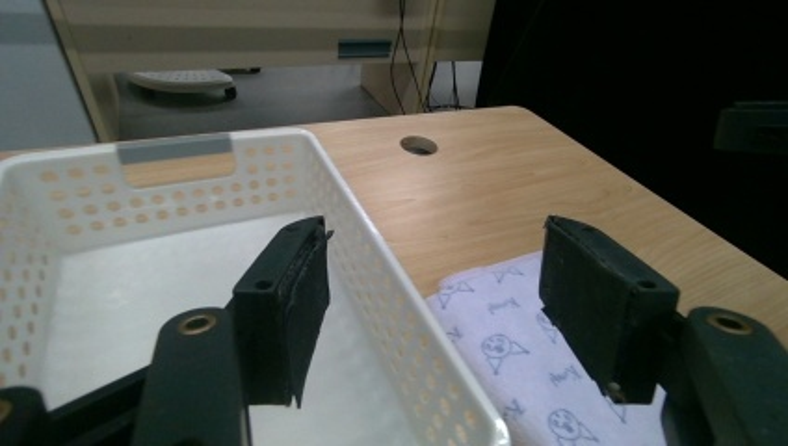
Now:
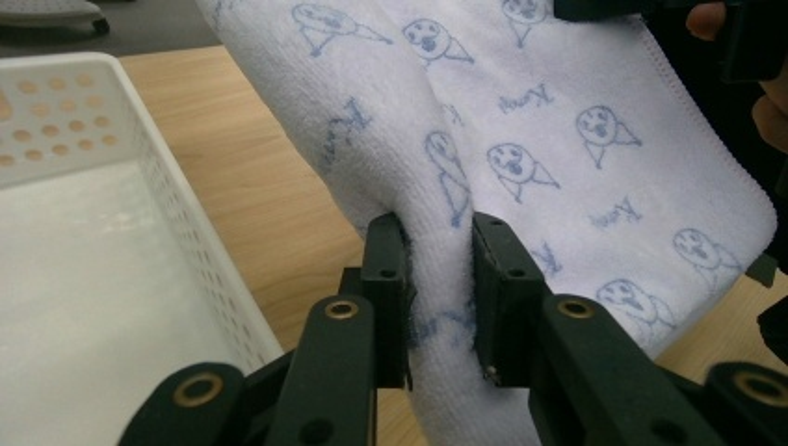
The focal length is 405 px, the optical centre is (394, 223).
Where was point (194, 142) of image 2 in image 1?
hidden
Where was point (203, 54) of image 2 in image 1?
[346, 126]
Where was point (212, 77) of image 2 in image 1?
[355, 145]
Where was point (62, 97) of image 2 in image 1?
[268, 160]
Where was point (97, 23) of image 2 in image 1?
[228, 90]
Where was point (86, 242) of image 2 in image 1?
hidden
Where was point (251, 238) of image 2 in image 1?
hidden
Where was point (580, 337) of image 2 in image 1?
on the gripper
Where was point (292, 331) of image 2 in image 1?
hidden
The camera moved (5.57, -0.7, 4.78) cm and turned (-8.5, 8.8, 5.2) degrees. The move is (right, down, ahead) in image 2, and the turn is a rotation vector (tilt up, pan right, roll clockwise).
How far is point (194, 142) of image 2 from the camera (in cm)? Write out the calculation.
In image 1: hidden, so can't triangulate
Depth ≈ 34.7 cm
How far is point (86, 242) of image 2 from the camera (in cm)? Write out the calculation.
In image 1: hidden, so can't triangulate
Depth ≈ 26.1 cm
